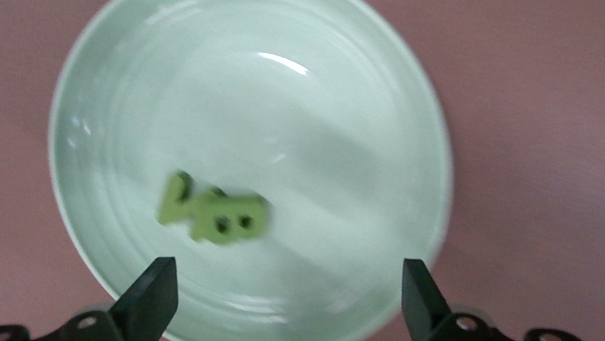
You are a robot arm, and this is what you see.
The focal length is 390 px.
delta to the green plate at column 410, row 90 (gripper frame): right by 5 centimeters, up by 8 centimeters, forward by 1 centimeter
